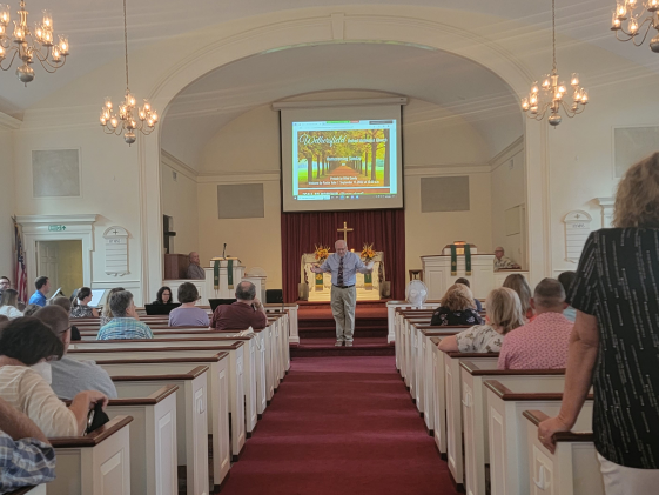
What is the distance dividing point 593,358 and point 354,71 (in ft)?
46.1

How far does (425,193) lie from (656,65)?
638 centimetres

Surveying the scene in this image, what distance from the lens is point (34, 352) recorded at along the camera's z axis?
7.81ft

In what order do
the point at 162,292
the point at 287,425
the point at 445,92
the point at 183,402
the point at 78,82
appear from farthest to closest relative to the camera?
the point at 445,92 → the point at 78,82 → the point at 162,292 → the point at 287,425 → the point at 183,402

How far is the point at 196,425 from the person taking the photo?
3.45 metres

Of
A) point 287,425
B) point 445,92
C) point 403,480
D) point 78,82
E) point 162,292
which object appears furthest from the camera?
point 445,92

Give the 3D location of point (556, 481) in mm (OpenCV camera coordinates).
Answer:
(625, 647, 2114)

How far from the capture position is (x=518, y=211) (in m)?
14.8

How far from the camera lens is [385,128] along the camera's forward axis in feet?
54.5

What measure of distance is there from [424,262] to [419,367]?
21.8ft

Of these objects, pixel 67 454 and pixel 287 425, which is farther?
pixel 287 425

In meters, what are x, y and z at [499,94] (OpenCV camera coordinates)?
(3.25, -2.92, 14.92)

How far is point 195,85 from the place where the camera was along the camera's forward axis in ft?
45.0

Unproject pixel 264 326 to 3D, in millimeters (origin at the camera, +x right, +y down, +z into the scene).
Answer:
(-561, 682, 6541)

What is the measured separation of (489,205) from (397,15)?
6247mm

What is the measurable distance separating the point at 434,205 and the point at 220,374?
13.7 m

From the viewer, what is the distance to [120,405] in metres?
2.74

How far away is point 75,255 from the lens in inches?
531

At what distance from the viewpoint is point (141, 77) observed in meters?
12.5

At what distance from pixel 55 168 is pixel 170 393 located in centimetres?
1042

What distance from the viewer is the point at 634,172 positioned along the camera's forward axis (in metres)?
1.82

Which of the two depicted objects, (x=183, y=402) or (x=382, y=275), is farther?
(x=382, y=275)

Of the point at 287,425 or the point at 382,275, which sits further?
the point at 382,275
